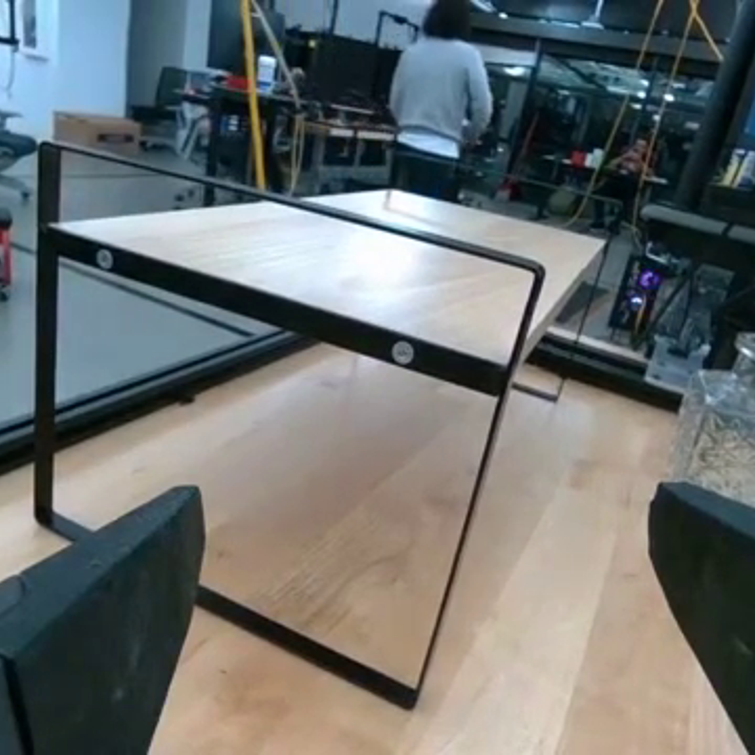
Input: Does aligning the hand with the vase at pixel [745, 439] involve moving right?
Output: Yes.
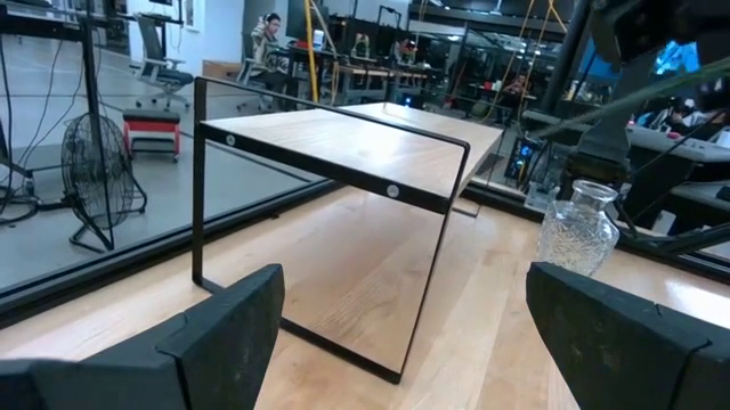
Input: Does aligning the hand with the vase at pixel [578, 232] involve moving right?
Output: Yes.
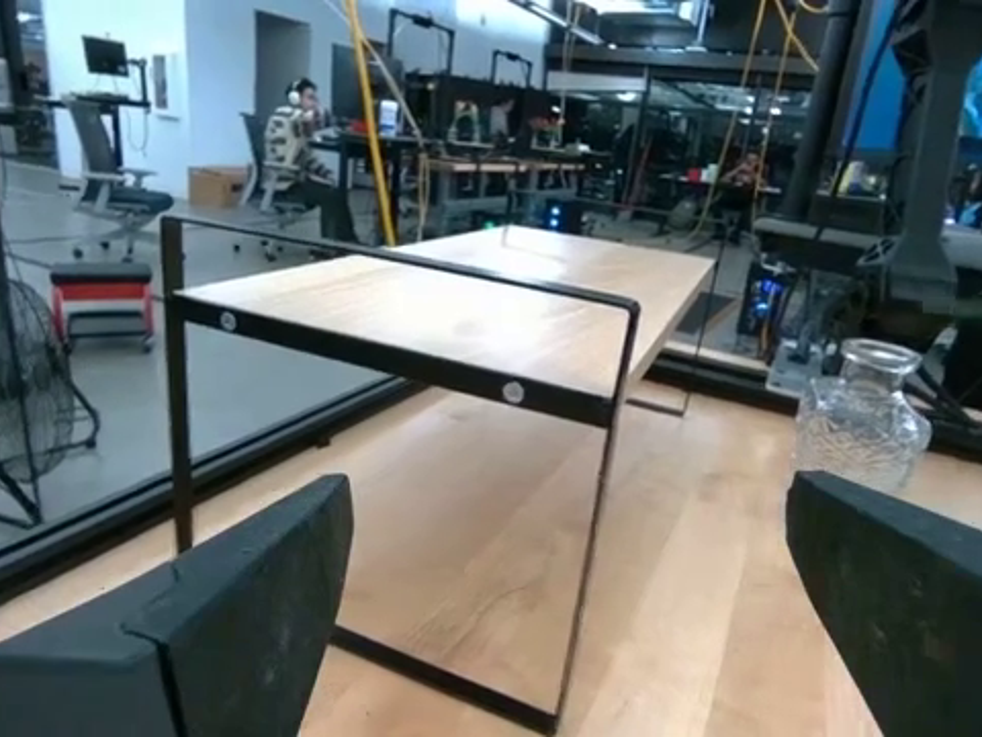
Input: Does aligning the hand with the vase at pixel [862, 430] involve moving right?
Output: Yes.
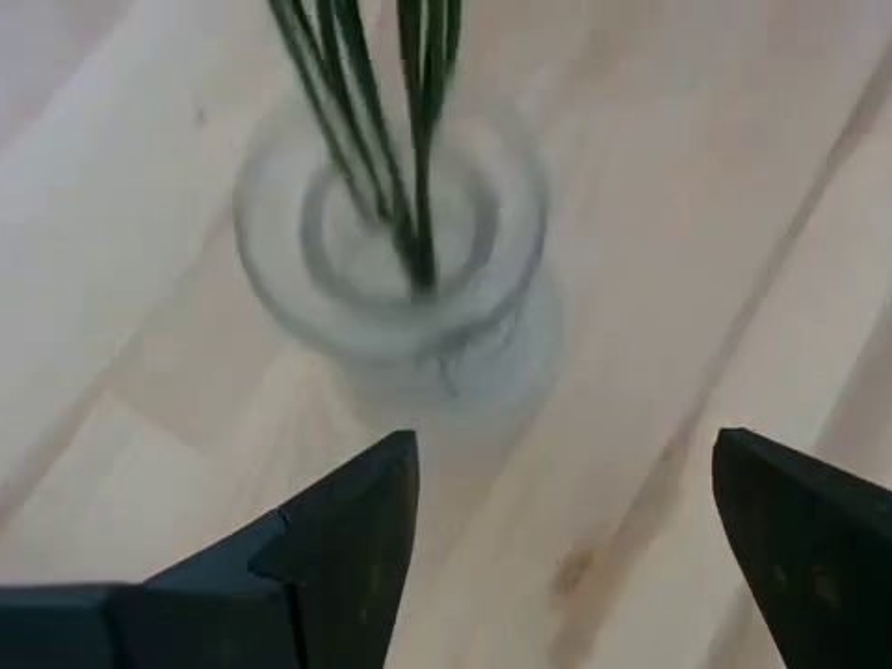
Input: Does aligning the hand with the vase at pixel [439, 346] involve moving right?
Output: No.
